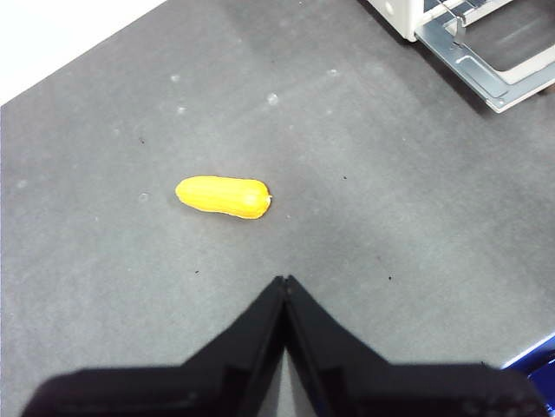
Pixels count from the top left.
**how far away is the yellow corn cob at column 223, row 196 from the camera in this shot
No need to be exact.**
478 millimeters

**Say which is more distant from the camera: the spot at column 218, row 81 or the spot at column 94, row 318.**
the spot at column 218, row 81

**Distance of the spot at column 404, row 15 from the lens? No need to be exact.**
492 millimeters

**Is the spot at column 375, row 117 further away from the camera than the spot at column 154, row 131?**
no

